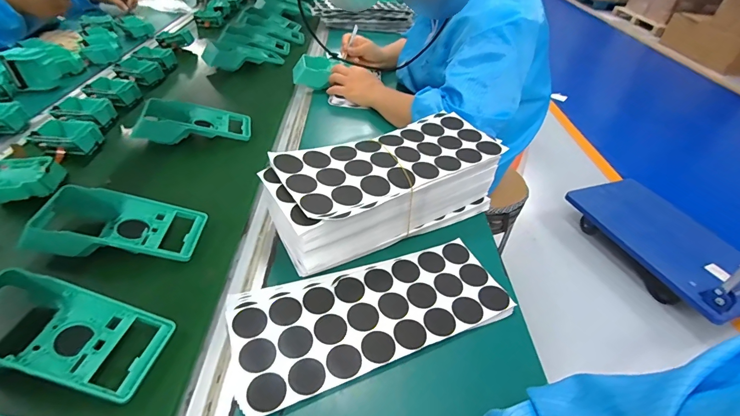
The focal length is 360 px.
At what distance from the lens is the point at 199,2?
1289 millimetres

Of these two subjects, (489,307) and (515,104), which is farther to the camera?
(515,104)

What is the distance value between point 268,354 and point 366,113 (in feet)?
1.795

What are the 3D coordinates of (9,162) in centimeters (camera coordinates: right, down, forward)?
(-50.5, -6.4, 51.0)

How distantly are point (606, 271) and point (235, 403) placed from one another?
164.3 cm

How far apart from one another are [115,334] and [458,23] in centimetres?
69.8

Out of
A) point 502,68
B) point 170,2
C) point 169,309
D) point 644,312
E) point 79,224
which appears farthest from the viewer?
point 644,312

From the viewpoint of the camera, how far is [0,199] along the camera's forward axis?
48.7cm

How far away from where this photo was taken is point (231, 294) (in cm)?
40.7

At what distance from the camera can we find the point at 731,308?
1.209 m

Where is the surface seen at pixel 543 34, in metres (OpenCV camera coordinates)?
(0.335, -0.336, 0.705)

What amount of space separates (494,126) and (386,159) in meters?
0.294

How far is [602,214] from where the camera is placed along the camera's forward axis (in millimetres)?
1605

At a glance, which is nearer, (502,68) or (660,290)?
(502,68)

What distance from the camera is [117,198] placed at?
1.557 ft

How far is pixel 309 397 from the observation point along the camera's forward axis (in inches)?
12.89

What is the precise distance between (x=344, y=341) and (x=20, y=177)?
0.494m

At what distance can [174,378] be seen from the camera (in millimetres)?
346

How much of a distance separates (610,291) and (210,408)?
1.557 m

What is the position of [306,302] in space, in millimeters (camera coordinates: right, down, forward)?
(-71, 105, 405)

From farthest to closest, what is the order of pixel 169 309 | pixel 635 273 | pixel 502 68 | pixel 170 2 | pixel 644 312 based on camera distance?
pixel 635 273 → pixel 644 312 → pixel 170 2 → pixel 502 68 → pixel 169 309

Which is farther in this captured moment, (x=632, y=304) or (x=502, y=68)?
(x=632, y=304)

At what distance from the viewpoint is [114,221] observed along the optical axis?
473 mm
